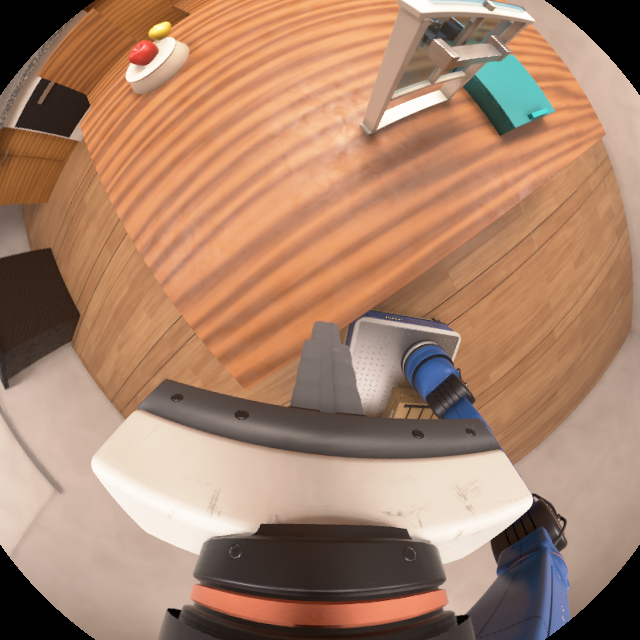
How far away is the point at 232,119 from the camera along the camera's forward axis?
1.028 ft

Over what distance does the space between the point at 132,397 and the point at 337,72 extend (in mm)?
2379

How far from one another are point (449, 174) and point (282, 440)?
0.49m

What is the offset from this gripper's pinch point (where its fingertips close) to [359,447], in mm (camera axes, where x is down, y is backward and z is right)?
(25, 146, 8)

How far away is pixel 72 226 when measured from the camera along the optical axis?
105.5 cm

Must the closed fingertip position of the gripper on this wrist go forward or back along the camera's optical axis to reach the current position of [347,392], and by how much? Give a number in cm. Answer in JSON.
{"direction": "back", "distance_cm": 10.1}

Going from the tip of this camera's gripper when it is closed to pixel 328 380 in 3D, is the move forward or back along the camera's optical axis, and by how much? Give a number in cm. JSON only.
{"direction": "back", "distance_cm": 9.2}

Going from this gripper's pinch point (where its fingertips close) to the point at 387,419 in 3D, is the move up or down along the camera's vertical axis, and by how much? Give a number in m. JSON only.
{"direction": "down", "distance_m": 0.022}

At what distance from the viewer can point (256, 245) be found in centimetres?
39.4

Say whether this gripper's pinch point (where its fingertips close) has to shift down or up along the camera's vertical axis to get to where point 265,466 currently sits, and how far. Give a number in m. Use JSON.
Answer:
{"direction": "down", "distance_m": 0.024}

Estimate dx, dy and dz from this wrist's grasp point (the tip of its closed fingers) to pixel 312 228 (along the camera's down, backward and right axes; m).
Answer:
(-0.170, -0.176, -0.017)

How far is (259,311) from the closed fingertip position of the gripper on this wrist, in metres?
0.26

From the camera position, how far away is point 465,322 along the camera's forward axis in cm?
123.8

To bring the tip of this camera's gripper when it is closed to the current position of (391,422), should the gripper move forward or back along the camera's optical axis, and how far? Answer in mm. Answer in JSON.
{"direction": "back", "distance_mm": 134}

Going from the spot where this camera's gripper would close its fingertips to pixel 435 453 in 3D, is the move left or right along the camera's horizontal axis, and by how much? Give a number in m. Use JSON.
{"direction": "right", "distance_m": 0.033}

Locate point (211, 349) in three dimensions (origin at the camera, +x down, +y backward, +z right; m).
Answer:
(0.063, -0.461, -0.230)

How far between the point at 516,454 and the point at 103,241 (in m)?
4.36

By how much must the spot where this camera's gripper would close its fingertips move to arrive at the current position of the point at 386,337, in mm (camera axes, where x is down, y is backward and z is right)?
(63, -782, 283)

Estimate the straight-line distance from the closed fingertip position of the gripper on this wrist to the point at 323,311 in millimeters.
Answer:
223

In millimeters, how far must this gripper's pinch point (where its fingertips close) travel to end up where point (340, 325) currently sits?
232
